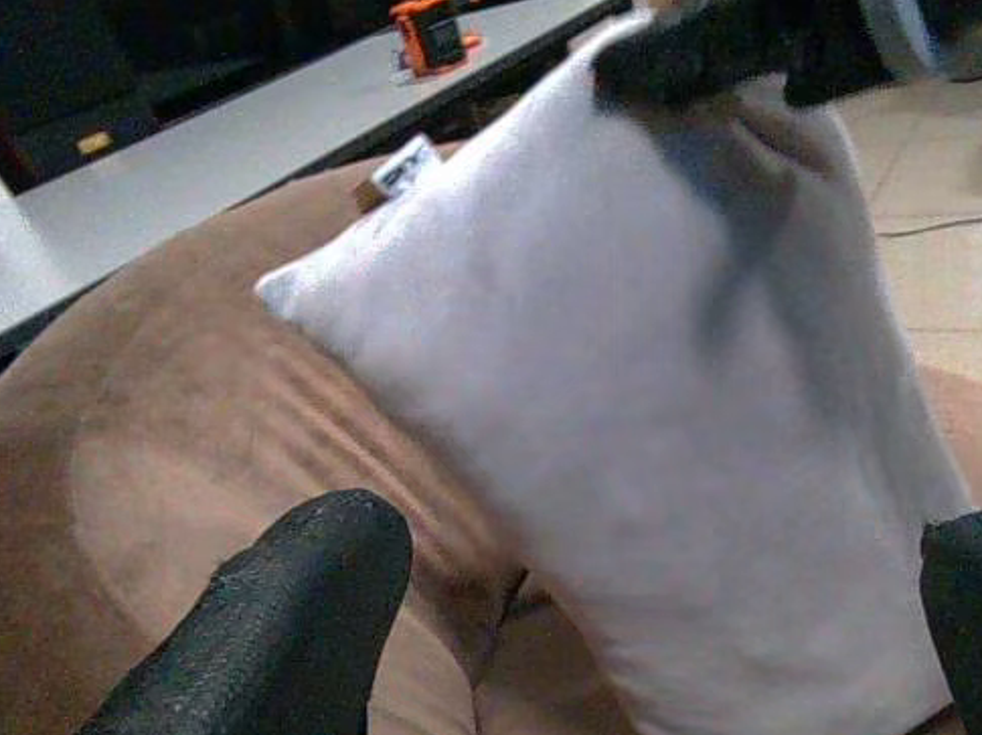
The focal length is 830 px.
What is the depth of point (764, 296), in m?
0.35
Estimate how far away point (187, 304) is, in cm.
58.9
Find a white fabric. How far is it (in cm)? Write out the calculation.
Position in the image: (620, 312)
Opposite edges: (525, 557), (878, 265)
Size in pixels = √((878 − 525)² + (557 − 265)²) = 458 px
True size ≈ 21.2 cm
Depth = focal length × true size ÷ size in pixels = 830 × 21.2 ÷ 458 = 38.4 cm
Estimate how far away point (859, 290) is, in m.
0.36
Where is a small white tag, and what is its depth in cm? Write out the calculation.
Position in the image: (395, 175)
Opposite edges: (381, 189), (432, 145)
Size in pixels = √((432 − 381)² + (189 − 145)²) = 67 px
True size ≈ 3.0 cm
Depth = focal length × true size ÷ size in pixels = 830 × 3.0 ÷ 67 = 37.2 cm
